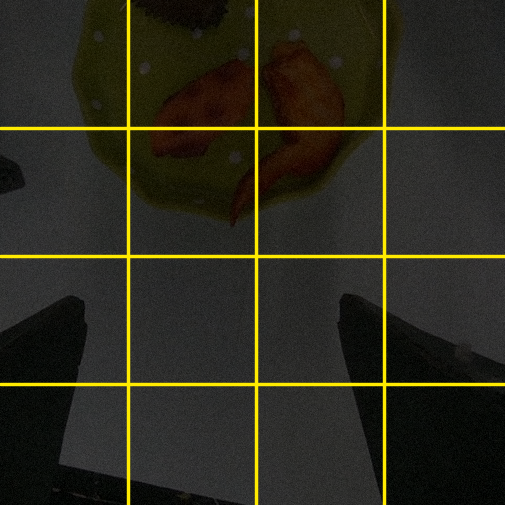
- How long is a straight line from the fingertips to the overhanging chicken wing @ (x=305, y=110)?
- 5.7 inches.
